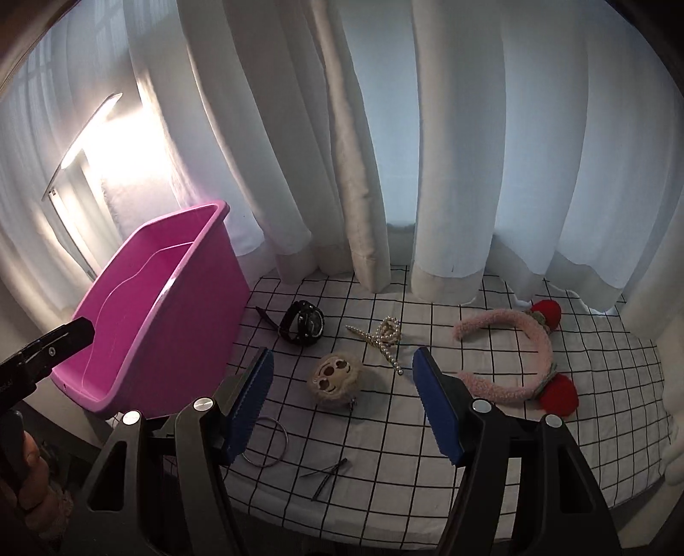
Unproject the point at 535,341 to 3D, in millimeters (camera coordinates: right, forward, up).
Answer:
(288, 314, -78)

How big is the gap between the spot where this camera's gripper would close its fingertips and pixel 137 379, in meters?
0.22

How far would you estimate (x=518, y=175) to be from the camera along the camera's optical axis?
11.19 inches

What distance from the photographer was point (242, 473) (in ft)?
0.86

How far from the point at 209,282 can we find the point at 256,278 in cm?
17.6

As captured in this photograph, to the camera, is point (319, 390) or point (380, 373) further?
point (380, 373)

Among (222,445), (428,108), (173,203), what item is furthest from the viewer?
(173,203)

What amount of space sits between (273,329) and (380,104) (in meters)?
0.38

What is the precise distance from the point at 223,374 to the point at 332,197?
0.32m

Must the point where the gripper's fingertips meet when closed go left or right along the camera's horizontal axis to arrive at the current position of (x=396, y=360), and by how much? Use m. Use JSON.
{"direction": "right", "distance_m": 0.066}

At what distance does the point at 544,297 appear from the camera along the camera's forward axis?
14.77 inches

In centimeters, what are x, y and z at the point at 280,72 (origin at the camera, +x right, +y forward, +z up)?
(-7.9, 24.1, 27.4)

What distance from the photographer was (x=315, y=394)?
0.30 m

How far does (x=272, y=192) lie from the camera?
369mm

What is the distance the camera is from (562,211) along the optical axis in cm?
24.7

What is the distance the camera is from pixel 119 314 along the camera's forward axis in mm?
351

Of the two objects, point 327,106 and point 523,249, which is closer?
point 327,106

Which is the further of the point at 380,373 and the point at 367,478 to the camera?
the point at 380,373

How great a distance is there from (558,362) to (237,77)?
607 millimetres

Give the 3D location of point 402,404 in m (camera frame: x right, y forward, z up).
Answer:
(0.075, 0.308, -0.146)

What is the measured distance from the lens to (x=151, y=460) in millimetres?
53

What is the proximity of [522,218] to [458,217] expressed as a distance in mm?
139

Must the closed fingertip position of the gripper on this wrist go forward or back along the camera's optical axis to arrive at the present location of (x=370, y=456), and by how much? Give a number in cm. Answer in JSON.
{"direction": "forward", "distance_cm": 13.8}

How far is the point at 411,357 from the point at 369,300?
125 mm

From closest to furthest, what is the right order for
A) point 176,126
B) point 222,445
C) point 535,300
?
point 222,445 < point 176,126 < point 535,300

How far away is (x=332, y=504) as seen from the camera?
231 mm

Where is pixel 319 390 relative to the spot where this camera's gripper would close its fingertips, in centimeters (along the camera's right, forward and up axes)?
(-2.9, 17.1, -8.4)
